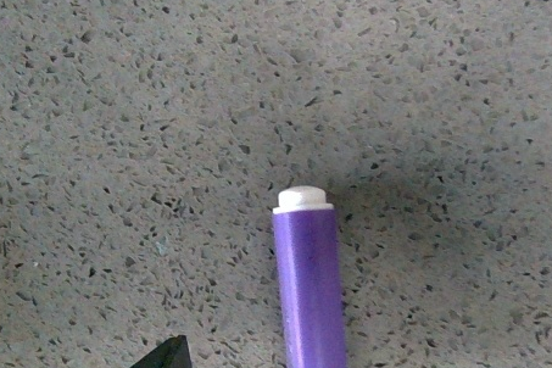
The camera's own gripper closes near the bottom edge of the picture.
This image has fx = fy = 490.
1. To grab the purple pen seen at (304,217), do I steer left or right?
The purple pen lies to the gripper's left.
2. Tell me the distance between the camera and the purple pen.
The purple pen has a depth from the camera of 11.8 cm.
